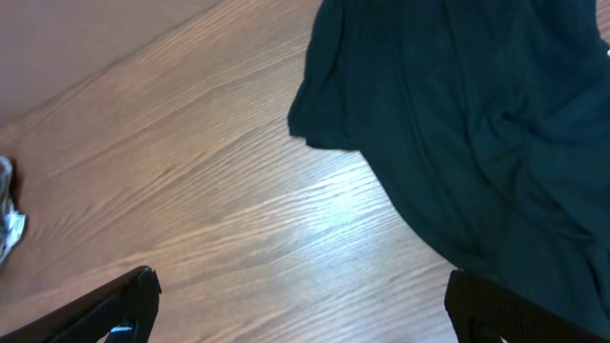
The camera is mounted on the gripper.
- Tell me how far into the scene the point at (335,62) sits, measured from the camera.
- 18.7 inches
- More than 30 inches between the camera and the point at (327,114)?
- nope
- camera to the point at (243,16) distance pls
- 21.4 inches
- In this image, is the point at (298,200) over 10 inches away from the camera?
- yep
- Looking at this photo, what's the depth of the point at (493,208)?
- 15.5 inches
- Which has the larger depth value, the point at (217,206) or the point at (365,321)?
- the point at (217,206)
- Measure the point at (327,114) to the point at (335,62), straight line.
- 3.3 inches
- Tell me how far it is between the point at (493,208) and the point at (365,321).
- 9.0 inches
